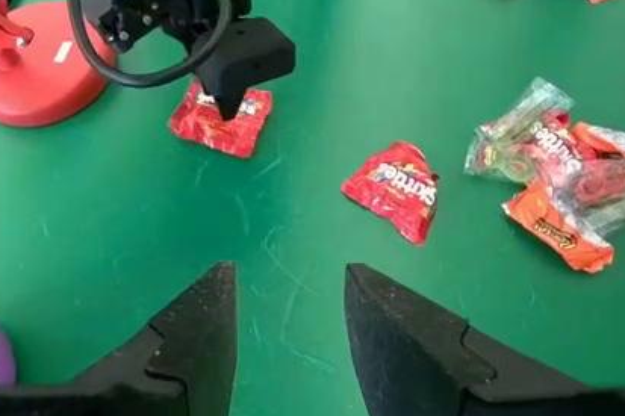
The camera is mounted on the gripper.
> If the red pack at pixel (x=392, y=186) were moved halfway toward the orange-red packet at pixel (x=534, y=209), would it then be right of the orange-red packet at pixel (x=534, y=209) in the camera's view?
no
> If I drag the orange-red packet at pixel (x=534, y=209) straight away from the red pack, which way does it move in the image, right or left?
right
